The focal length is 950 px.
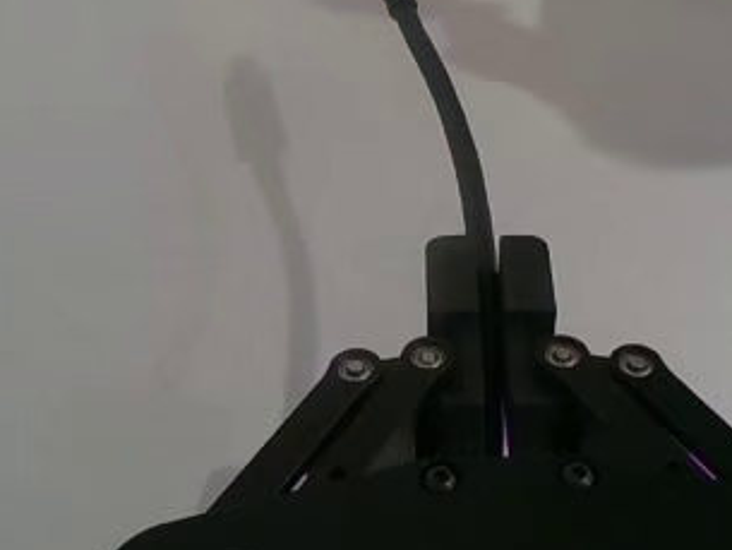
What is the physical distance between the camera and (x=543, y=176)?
24.0cm

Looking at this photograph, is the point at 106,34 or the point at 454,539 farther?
the point at 106,34

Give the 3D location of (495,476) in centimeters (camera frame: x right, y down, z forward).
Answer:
(1.6, 2.4, 11.4)

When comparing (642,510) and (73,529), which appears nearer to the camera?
(642,510)

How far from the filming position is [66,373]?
233mm

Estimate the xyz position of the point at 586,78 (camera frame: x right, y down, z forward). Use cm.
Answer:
(6.1, -5.4, 25.4)

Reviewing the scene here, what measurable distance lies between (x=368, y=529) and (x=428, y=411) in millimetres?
38

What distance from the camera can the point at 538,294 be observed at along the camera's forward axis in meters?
0.158

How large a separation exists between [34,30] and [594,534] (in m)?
0.233

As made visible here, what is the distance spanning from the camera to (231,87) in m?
0.263

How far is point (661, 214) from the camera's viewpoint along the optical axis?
0.764 ft

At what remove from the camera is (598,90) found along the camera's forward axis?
25.1 cm

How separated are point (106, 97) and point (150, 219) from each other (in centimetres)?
4.2

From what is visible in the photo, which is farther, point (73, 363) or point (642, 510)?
point (73, 363)

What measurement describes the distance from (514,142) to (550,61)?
3.0 cm

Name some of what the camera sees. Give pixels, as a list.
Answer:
- cable (452, 114)

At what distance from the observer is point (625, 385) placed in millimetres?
143

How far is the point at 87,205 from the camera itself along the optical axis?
9.90 inches
